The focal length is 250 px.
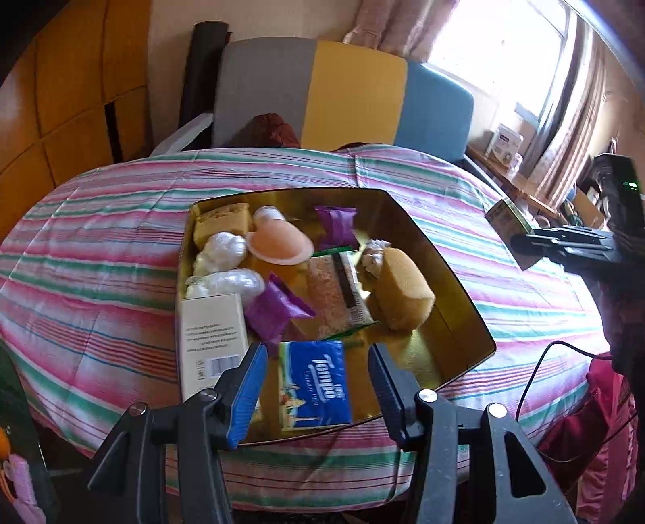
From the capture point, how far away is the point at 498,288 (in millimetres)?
341

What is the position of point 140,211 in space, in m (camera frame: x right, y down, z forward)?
(-0.294, -0.116, 0.324)

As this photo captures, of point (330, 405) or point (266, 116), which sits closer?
point (330, 405)

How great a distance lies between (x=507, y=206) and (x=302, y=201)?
25.5 centimetres

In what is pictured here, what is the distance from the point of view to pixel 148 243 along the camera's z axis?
0.286m

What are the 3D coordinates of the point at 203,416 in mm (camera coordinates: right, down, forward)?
(-36, 42, 63)

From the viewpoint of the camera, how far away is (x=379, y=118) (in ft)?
2.682

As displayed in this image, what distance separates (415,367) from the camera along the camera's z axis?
9.08 inches

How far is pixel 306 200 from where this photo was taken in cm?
32.8

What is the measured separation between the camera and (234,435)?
6.5 cm

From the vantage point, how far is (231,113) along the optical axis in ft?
2.572

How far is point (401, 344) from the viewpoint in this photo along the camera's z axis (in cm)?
24.7

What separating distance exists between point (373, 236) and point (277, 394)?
257 mm

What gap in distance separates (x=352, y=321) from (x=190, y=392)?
5.67 inches

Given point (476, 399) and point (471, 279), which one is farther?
point (471, 279)

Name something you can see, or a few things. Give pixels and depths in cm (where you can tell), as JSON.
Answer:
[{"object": "clear wrapper", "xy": [335, 294]}, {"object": "gold tray", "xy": [456, 290], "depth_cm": 24.2}]

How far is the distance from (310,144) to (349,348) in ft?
2.967

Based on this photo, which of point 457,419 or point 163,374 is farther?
point 163,374
